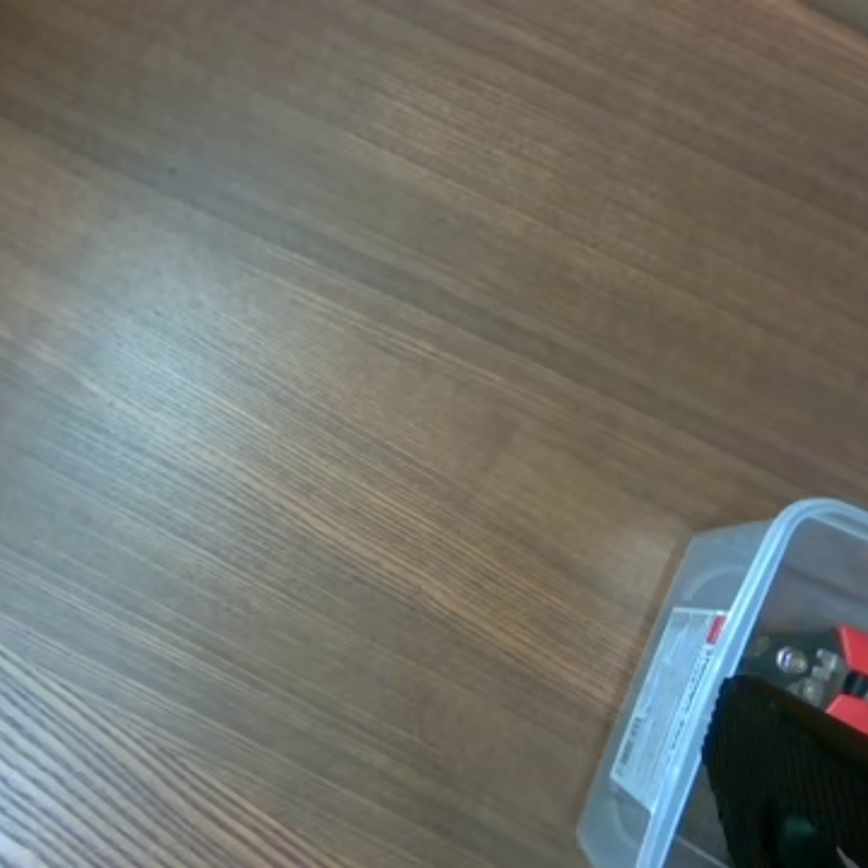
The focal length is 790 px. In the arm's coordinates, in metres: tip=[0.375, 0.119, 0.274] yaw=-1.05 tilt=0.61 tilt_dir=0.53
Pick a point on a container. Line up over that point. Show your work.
Container: pixel (808, 570)
Going straight down, the gripper lands at: (347, 595)
Error right in the picture: about 0.226 m
Error up in the picture: about 0.014 m
Picture right, in the arm's axes = (cos(yaw), sin(yaw)) = (cos(-1.05), sin(-1.05)) = (0.498, -0.867)
Picture up, in the arm's axes = (-sin(yaw), cos(yaw)) = (0.867, 0.498)
Move = error right * picture right + error up * picture up = 0.226 * (0.498, -0.867) + 0.014 * (0.867, 0.498) = (0.125, -0.189) m
Goal = tip + move = (0.375, 0.119) + (0.125, -0.189) = (0.500, -0.070) m
Length of the move = sqrt(0.125^2 + (-0.189)^2) = 0.227 m
Lined up to begin with (within 0.02 m)? 0.227 >= 0.02, so no
